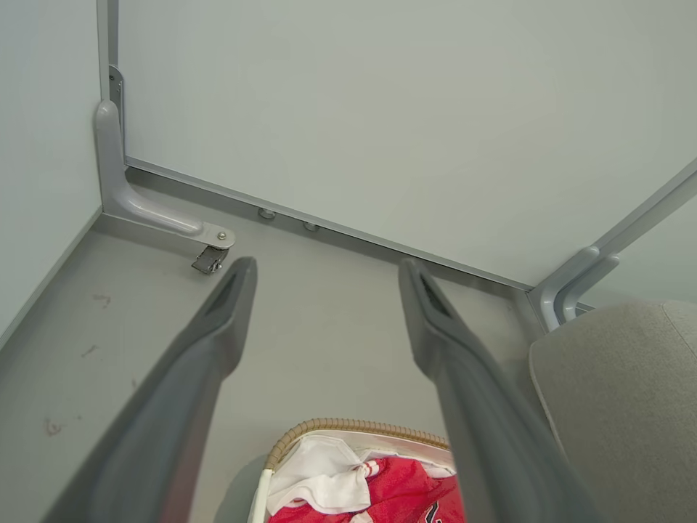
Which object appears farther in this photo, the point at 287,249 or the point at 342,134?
the point at 287,249

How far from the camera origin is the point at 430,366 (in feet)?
0.278

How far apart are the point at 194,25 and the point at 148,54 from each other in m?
0.086

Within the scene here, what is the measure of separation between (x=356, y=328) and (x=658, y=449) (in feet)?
1.430

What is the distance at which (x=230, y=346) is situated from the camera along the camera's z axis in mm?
82

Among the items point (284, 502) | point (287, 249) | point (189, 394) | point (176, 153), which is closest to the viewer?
point (189, 394)

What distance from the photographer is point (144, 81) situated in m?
0.496

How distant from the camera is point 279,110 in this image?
54.0cm

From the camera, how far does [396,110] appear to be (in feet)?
1.801

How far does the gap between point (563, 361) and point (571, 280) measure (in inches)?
13.12

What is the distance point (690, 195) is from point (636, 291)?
290mm

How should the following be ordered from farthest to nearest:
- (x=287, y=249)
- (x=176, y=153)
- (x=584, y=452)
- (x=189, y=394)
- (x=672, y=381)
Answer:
(x=287, y=249), (x=176, y=153), (x=584, y=452), (x=672, y=381), (x=189, y=394)

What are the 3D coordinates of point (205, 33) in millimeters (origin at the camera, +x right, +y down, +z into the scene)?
(-195, -314, 454)

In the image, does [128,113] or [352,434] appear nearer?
[352,434]

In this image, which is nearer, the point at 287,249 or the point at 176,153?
the point at 176,153

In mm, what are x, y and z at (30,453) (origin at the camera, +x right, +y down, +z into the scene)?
(-359, 220, 361)

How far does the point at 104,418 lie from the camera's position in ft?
1.361

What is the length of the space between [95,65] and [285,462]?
19.18 inches

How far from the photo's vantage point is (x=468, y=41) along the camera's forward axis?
48.0 centimetres

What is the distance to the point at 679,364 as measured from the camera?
0.462 meters

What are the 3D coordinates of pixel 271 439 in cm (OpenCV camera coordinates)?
(-10.6, 24.7, 48.7)

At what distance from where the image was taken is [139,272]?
553 millimetres

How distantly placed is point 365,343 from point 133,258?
433 millimetres
